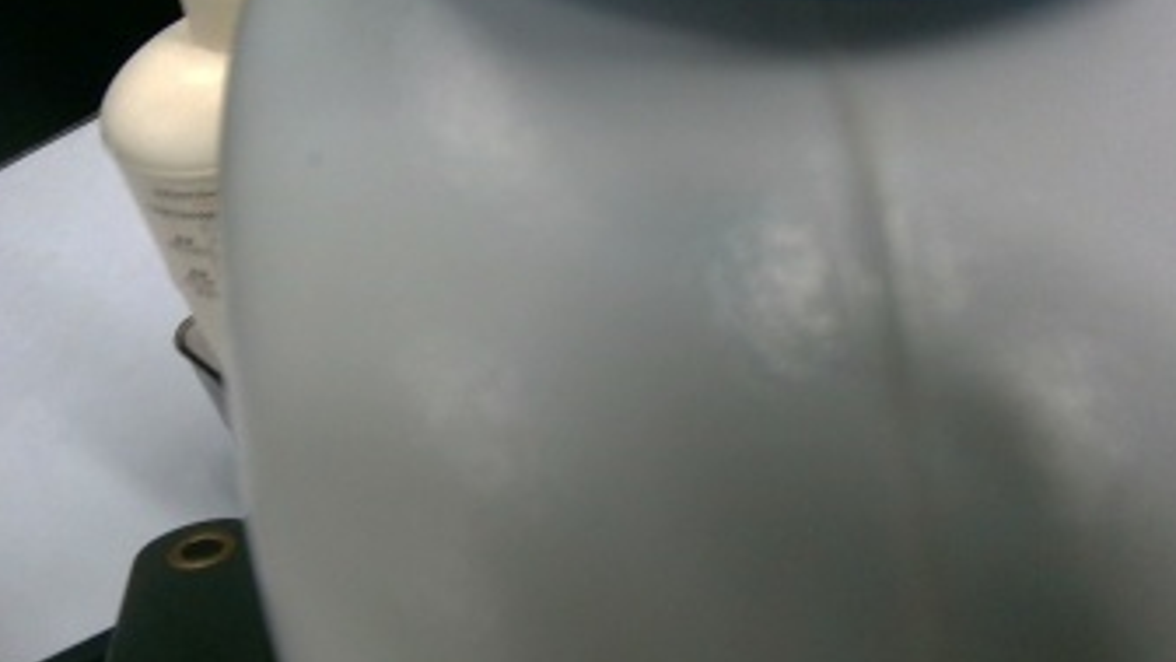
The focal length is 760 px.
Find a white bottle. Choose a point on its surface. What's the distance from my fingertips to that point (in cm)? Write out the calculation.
Where the fingertips would meet: at (601, 407), depth ≈ 11.2 cm
White bottle: at (162, 99), depth ≈ 19.6 cm
Ahead = object depth − fingertip depth = 19.6 − 11.2 = 8.4 cm
Right of the fingertips ≈ -10.7 cm
Down from the fingertips ≈ -7.5 cm
Total distance = √(ahead² + right² + down²) = √(8.4² + (-10.7)² + (-7.5)²) = 15.5 cm
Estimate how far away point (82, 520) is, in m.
0.32
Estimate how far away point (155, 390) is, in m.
0.35
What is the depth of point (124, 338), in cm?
37.4
